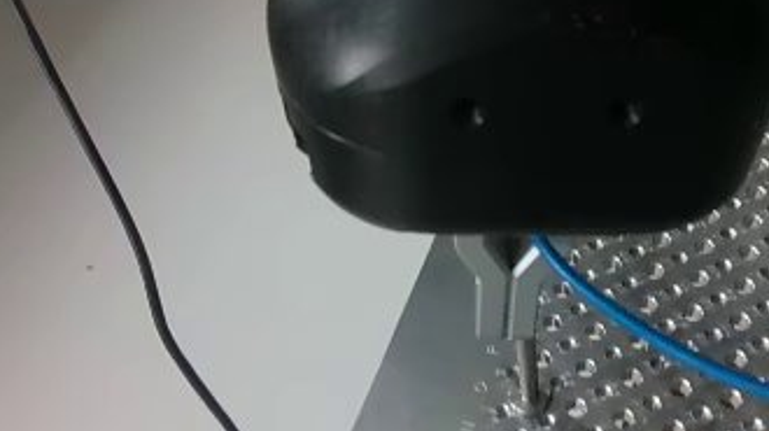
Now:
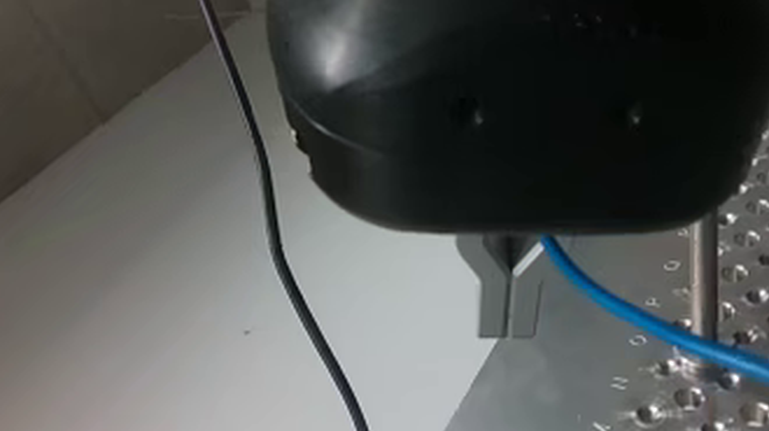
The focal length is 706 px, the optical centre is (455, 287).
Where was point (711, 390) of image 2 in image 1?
[535, 430]
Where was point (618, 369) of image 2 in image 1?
[466, 410]
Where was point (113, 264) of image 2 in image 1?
out of view
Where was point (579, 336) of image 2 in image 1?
[434, 385]
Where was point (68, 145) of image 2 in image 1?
out of view
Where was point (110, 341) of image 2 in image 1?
out of view
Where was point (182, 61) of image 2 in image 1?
out of view
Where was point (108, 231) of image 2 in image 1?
out of view
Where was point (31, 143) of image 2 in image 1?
out of view
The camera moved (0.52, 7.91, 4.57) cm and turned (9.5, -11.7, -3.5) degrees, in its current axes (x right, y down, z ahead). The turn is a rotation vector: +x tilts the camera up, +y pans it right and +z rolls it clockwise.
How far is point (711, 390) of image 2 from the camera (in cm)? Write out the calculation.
Match in image 1: (535, 430)
Lens distortion: small
With the camera's turn undone = (535, 430) rotated by (-9.5, 11.7, 3.5) degrees = (681, 577)
Disparity in y = 577 − 390 = 187 px
Pixels from centre = 577 − 287 = 290 px
Depth = (focal length × move down − pixels from centre × move ahead) ÷ disparity = (706 × 7.91 − 290 × 4.57) ÷ 187 = (5584.46 − 1325.3) ÷ 187 = 4259.16 ÷ 187 = 22.8 cm
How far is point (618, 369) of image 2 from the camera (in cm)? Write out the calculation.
Match in image 1: (466, 410)
Lens distortion: small
With the camera's turn undone = (466, 410) rotated by (-9.5, 11.7, 3.5) degrees = (605, 545)
Disparity in y = 545 − 369 = 176 px
Pixels from centre = 545 − 287 = 258 px
Depth = (focal length × move down − pixels from centre × move ahead) ÷ disparity = (706 × 7.91 − 258 × 4.57) ÷ 176 = (5584.46 − 1179.06) ÷ 176 = 4405.4 ÷ 176 = 25.0 cm
